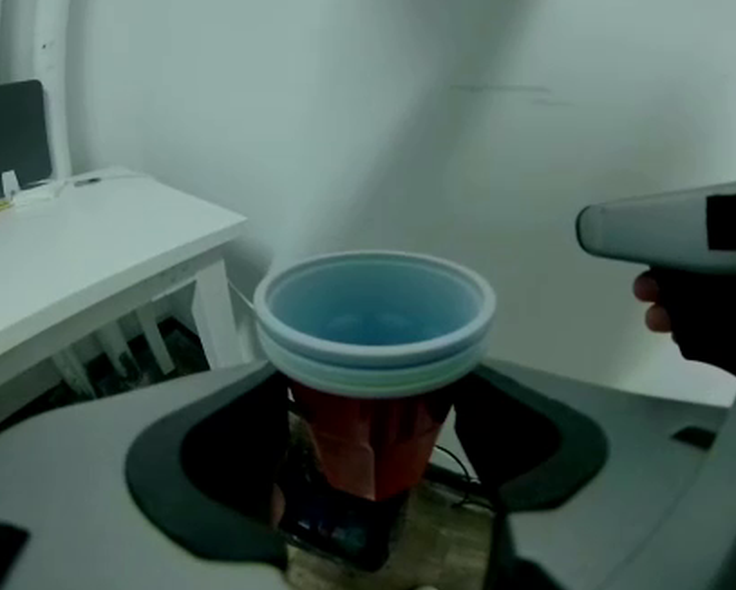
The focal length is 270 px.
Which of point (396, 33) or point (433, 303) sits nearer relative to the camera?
point (433, 303)

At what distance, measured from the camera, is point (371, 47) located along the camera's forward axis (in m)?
0.275

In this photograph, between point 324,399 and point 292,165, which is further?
point 292,165

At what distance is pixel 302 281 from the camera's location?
0.302ft

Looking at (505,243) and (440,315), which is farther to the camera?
(505,243)

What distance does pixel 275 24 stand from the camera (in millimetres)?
302

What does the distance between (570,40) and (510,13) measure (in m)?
0.078

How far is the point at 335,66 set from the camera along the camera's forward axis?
30.9 centimetres

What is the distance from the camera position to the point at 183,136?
52.2 cm

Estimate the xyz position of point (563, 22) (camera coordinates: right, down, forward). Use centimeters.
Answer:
(22.8, -29.3, 16.8)

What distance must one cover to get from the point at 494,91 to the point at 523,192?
5.26 inches

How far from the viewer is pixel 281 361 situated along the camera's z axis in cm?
6.8

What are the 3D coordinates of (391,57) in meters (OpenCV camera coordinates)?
(0.031, -0.311, 0.273)

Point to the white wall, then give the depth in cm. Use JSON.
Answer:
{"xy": [519, 38], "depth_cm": 20.0}

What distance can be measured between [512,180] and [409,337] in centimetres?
30.2

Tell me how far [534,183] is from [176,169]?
0.810m

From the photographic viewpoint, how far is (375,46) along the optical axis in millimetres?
272

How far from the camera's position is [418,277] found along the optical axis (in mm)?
98
